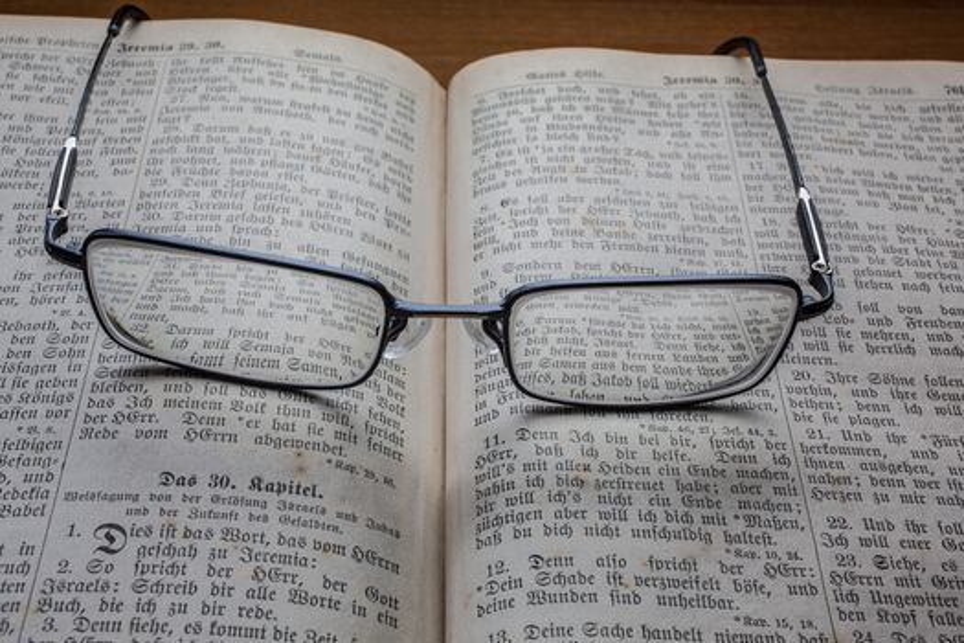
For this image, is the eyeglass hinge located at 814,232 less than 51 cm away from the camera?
Yes
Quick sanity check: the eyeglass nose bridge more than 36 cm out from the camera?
No
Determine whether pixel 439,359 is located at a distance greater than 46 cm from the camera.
No
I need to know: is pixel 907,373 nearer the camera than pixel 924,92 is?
Yes
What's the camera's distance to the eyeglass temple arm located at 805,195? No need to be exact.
About 27 cm
